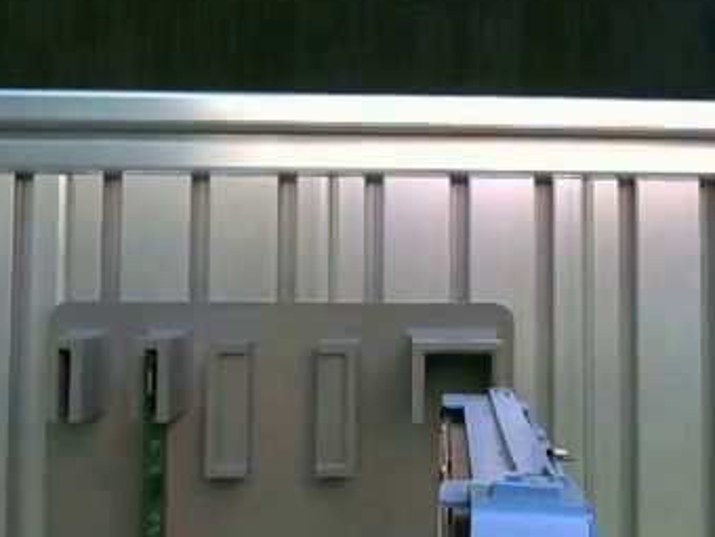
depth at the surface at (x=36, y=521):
39.3 centimetres
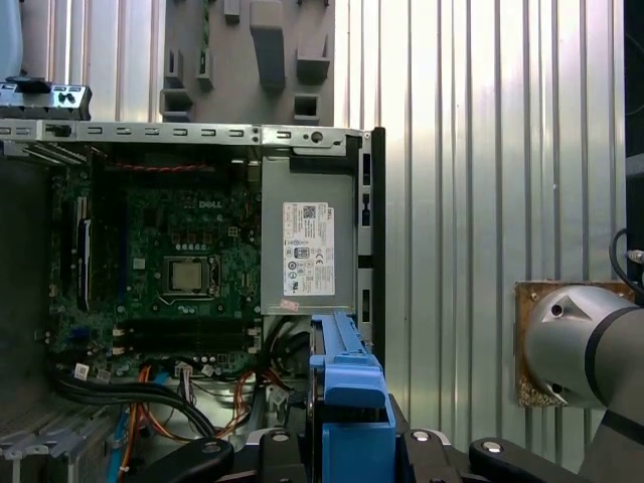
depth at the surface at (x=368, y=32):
50.4 centimetres
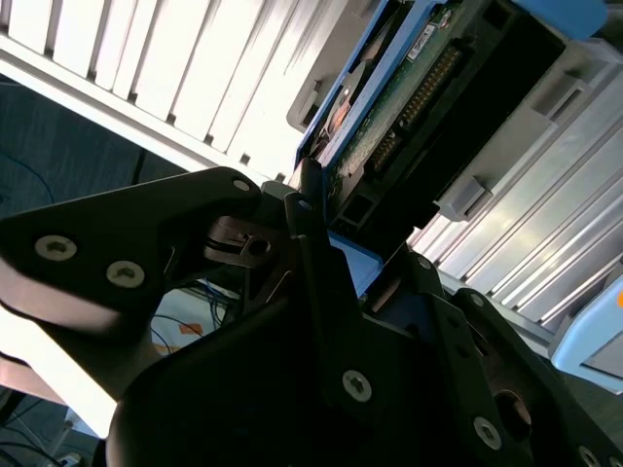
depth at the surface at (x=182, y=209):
9.4 centimetres
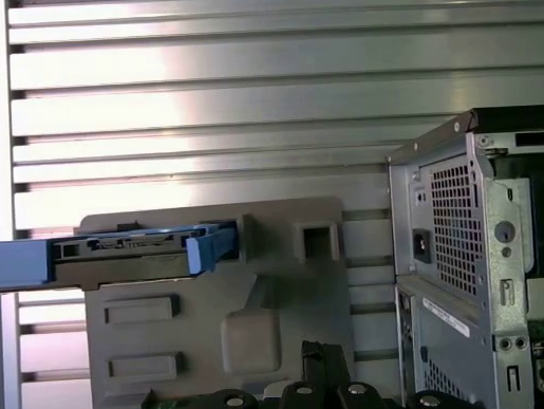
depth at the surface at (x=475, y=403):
20.0 centimetres
